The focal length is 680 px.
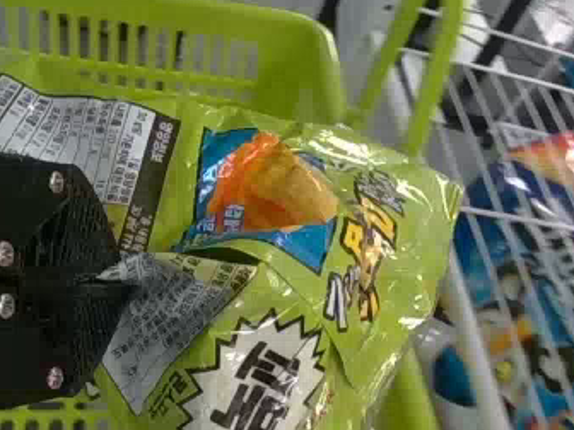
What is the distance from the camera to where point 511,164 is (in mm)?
531

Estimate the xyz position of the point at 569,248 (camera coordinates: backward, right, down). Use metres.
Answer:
(-0.483, 0.209, 0.024)

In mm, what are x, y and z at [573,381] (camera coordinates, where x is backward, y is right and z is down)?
(-444, 199, 116)

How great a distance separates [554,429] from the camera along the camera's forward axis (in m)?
0.45

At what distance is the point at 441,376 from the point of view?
0.53m

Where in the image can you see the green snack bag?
[263,321]

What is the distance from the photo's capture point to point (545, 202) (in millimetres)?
504

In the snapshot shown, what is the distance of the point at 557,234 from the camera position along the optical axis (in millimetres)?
490

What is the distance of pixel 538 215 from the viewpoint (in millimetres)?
501

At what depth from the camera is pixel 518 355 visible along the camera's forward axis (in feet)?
1.56

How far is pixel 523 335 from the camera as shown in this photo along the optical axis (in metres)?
0.48
